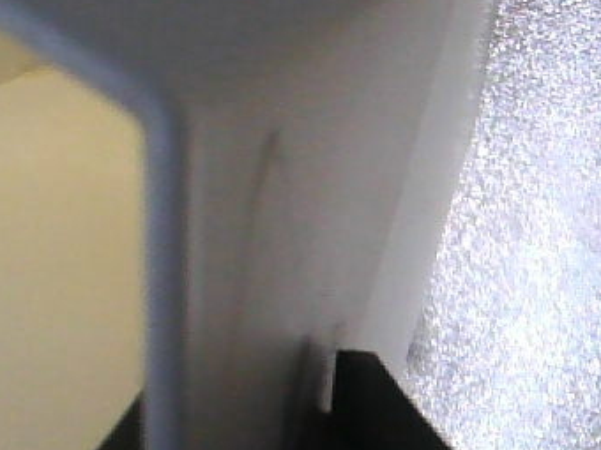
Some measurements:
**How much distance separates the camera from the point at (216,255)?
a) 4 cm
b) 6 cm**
b)

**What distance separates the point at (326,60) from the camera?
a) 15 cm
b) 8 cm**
b)

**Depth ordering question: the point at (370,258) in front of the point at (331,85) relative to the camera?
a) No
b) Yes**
a)

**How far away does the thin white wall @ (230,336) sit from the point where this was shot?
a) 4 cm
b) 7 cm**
b)

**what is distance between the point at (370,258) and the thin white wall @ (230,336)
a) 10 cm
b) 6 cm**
b)

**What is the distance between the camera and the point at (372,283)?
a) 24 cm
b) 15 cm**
b)

